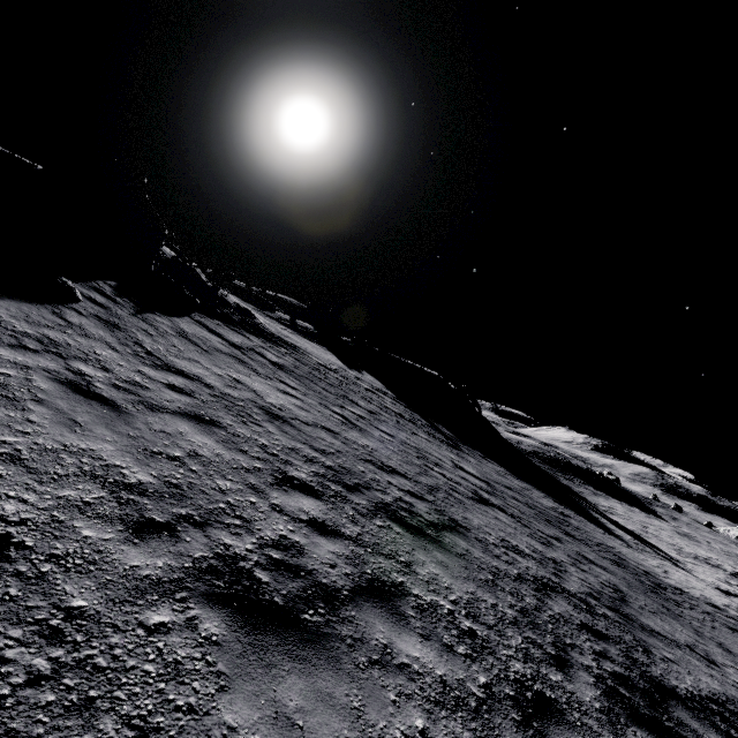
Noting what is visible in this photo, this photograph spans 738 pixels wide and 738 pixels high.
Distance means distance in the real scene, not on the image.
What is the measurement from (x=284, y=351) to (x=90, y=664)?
1752 centimetres

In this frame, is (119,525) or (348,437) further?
(348,437)

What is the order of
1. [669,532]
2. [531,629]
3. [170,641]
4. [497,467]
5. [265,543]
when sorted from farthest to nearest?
[669,532] > [497,467] > [531,629] > [265,543] > [170,641]

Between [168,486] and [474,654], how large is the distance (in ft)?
13.9

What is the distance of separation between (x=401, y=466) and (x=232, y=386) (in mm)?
5221

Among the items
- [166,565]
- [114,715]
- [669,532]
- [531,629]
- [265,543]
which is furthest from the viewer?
[669,532]

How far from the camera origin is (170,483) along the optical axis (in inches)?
177

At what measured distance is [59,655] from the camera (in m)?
2.34

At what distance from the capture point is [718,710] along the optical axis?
6.66m

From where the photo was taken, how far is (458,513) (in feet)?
30.9

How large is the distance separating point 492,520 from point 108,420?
9655 mm

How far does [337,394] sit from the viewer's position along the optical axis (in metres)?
16.0

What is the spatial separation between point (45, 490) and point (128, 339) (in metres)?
5.88

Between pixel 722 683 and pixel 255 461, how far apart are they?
36.6 ft

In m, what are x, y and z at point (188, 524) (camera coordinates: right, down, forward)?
(-1.97, 1.69, 4.02)

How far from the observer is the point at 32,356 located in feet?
18.2

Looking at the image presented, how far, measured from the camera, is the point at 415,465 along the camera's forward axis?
11.8m

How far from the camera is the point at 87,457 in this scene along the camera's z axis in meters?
4.16

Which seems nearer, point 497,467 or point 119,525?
point 119,525

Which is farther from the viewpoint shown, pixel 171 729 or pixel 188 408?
pixel 188 408

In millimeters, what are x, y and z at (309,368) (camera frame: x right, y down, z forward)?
(-3002, -29, 18656)

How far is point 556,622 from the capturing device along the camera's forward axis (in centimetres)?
655

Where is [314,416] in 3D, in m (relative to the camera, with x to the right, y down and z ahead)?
(-1.60, 1.40, 10.77)
